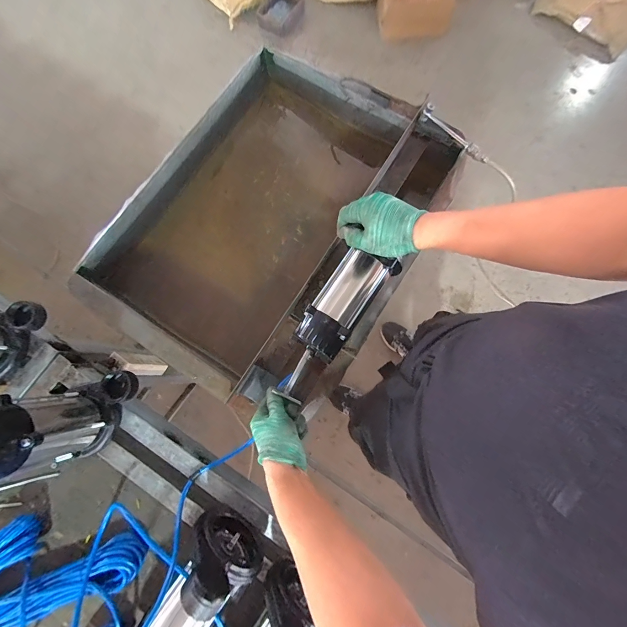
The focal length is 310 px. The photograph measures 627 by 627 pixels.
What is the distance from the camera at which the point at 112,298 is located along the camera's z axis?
2.182 feet

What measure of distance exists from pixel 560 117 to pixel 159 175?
82.62 inches

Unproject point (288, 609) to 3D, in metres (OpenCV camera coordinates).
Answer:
(-0.035, 0.412, 0.436)

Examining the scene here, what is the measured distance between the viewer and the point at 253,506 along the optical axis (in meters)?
0.564

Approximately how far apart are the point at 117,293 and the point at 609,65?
271.7 centimetres

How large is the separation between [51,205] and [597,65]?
10.106ft

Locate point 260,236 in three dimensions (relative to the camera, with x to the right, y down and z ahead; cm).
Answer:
(-15.1, -22.2, 89.6)

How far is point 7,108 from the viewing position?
5.366 feet

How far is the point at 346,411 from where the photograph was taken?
1335 millimetres

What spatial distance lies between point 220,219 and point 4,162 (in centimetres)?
159.7

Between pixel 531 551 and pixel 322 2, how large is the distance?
2611 mm

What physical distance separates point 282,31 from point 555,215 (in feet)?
7.669

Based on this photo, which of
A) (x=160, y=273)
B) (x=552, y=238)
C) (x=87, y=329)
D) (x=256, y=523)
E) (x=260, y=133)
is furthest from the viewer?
(x=87, y=329)

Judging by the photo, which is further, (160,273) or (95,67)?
(95,67)

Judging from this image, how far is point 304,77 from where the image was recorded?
0.789 metres

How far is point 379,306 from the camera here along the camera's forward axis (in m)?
0.643

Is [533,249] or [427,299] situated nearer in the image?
[533,249]

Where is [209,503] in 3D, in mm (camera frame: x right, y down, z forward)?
(-187, 342, 564)

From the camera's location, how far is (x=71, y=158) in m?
1.774

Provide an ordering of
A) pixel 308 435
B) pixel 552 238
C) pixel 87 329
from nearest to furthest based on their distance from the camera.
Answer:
pixel 552 238
pixel 308 435
pixel 87 329

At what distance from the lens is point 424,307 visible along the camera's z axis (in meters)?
1.498

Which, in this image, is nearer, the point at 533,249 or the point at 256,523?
the point at 533,249

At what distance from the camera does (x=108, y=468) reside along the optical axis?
0.581 meters
